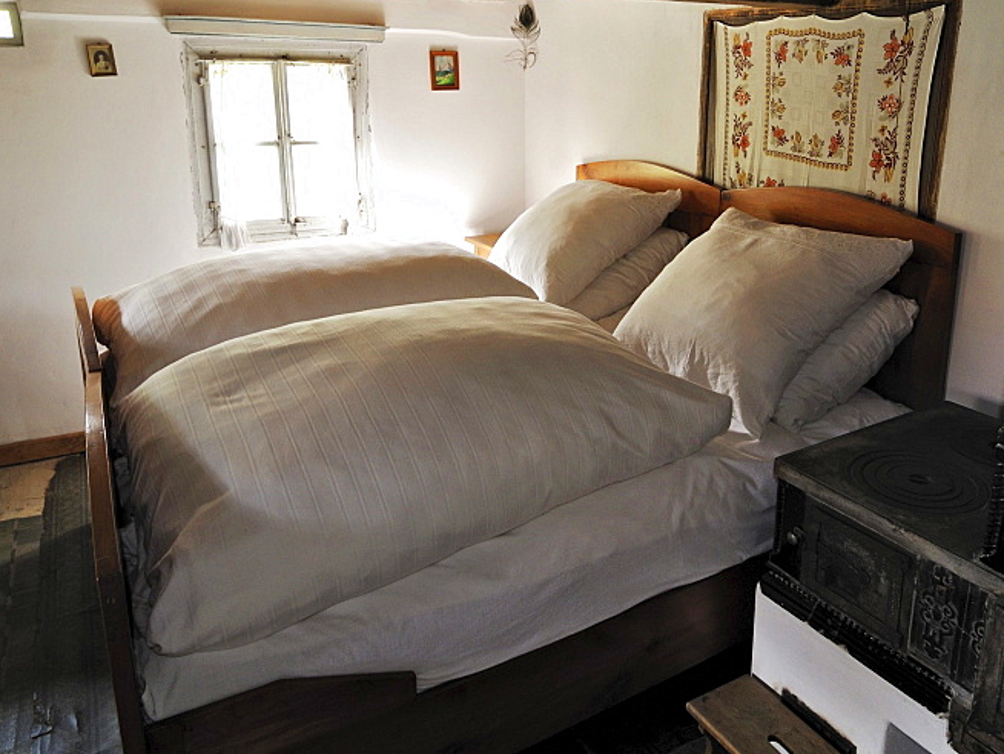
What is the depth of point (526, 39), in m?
3.928
